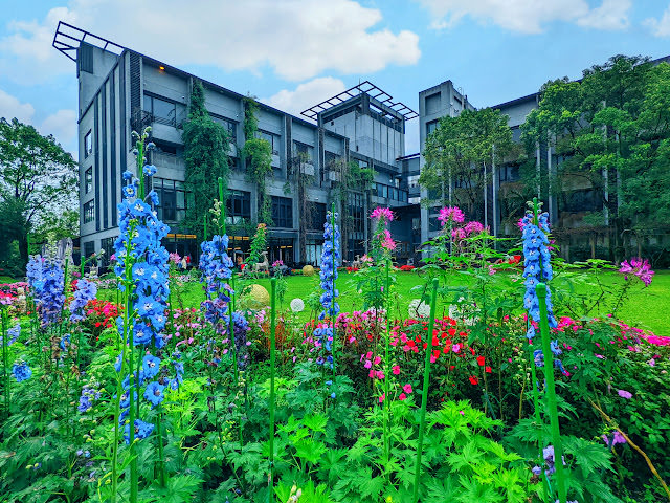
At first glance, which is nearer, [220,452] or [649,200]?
[220,452]

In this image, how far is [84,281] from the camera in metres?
2.25

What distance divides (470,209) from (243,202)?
18.6m

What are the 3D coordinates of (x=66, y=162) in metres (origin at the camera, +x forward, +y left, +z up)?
(30.53, 26.14, 8.61)

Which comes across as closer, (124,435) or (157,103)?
(124,435)

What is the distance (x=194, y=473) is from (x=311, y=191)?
1208 inches

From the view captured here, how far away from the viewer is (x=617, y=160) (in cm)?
1872

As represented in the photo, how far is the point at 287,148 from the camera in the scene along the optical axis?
98.8 feet

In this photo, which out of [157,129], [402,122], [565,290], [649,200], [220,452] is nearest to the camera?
[220,452]

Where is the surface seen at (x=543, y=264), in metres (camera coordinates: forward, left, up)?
(1.63, -1.09, -0.07)

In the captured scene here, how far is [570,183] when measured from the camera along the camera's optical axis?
24.8 metres

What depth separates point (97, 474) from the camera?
63.9 inches

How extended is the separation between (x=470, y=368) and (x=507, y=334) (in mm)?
481

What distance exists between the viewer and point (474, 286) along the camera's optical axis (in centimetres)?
296

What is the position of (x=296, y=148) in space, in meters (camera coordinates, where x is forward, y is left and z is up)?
(31.56, 3.85, 10.38)

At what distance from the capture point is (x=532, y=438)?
1878mm

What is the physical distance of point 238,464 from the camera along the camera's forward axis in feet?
5.80

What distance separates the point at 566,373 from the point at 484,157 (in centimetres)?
2252

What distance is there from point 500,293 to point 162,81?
27.2 meters

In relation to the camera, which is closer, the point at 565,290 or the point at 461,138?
the point at 565,290

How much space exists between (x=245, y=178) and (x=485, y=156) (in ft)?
60.9

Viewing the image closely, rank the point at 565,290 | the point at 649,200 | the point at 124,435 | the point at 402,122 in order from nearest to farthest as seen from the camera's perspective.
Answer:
the point at 124,435 < the point at 565,290 < the point at 649,200 < the point at 402,122

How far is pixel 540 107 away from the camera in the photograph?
2252cm
